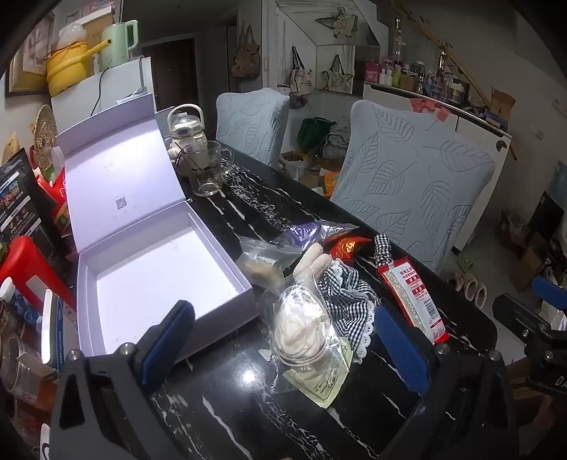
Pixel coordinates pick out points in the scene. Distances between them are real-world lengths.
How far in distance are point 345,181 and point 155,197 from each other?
0.531 metres

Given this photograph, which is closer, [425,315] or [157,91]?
[425,315]

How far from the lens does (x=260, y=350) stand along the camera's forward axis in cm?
22.0

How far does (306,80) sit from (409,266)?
220.9cm

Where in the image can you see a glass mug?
(209, 170)

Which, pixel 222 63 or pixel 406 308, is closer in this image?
pixel 406 308

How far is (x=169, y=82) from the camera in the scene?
257.6 cm

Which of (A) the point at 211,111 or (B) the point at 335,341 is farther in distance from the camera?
(A) the point at 211,111

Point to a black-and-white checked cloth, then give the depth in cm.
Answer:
(349,301), 21.8 cm

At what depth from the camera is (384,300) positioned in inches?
10.45

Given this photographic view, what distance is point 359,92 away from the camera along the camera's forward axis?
207.5cm

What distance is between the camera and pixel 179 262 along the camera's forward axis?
0.311 metres

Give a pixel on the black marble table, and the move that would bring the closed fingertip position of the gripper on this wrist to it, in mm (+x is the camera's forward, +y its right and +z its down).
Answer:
(247, 417), offset (31, -35, 145)

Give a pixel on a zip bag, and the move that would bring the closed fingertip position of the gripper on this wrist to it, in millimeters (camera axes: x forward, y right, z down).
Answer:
[264,260], offset (137, -22, -8)

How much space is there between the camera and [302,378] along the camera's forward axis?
18.5 cm

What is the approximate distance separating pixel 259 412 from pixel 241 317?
0.111 metres

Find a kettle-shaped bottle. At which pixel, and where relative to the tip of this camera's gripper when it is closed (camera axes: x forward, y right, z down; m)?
(186, 127), offset (0.305, -0.230, -0.301)

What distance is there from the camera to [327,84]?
6.334ft

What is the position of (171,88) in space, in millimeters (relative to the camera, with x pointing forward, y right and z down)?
(2661, -1880, -2540)

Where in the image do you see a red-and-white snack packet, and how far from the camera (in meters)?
(413, 301), 0.235 meters

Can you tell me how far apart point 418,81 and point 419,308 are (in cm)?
168.3

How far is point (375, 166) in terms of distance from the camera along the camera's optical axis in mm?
561

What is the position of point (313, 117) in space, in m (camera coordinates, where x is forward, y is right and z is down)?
(2.119, 0.342, -1.348)
